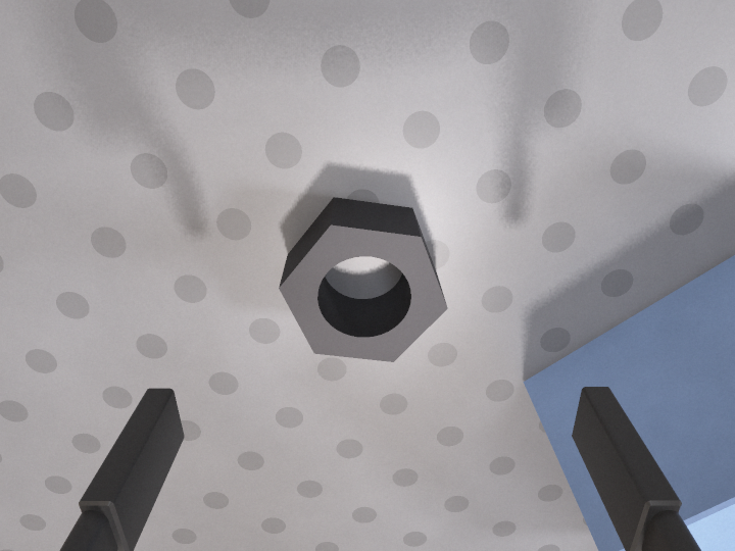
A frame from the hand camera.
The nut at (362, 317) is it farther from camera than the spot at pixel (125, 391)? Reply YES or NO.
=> NO
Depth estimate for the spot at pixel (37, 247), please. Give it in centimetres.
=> Roughly 14.8 centimetres from the viewpoint.
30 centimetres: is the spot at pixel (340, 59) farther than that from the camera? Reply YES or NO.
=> NO
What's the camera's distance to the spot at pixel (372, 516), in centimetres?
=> The camera is 20.5 centimetres from the spot at pixel (372, 516).
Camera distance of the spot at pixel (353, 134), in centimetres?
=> It's roughly 13.5 centimetres from the lens.
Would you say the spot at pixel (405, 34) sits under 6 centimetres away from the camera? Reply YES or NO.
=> NO
